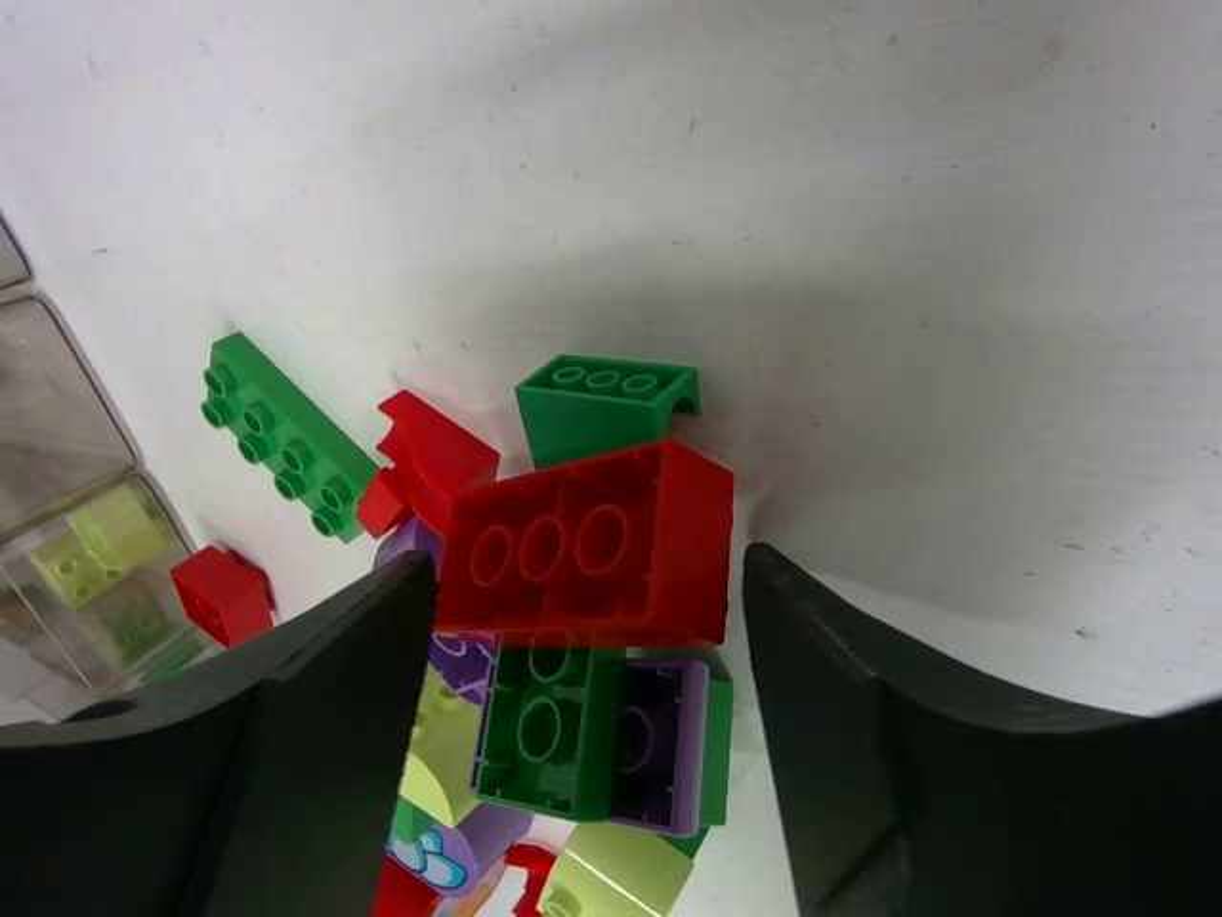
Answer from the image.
If you scanned the image starting at its right edge, which would you reach last, the purple brick at (655, 791) or the green brick at (319, 469)?
A: the purple brick
B: the green brick
Answer: B
Calling sorted(objects, key=lambda o: o.y) on pixel coordinates with y pointing down, which is first, the green brick at (319, 469) or the purple brick at (655, 791)?
A: the green brick
B: the purple brick
Answer: A
If the purple brick at (655, 791) were pushed sideways until it fit snugly against the green brick at (319, 469), which way would it travel in the photo, right or left?
A: left
B: right
Answer: A
